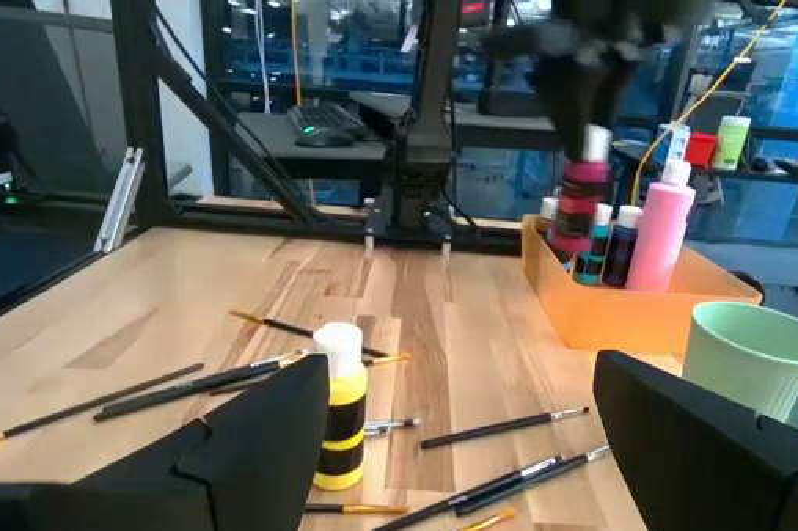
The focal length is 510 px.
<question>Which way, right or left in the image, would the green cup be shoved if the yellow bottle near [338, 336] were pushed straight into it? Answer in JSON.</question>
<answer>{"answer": "right"}</answer>
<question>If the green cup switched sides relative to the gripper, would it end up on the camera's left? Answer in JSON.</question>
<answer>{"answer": "yes"}</answer>
